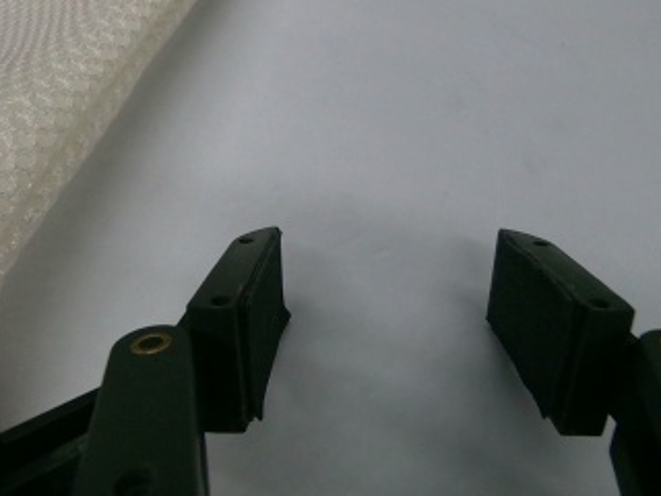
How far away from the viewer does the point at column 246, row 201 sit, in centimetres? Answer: About 12.8 centimetres
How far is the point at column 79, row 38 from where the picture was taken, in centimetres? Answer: About 14.4 centimetres
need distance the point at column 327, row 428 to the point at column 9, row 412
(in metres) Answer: About 0.063 metres
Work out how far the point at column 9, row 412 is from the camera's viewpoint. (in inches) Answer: About 3.5 inches
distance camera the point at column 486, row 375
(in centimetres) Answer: About 10.5 centimetres
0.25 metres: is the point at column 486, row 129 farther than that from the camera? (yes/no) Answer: No
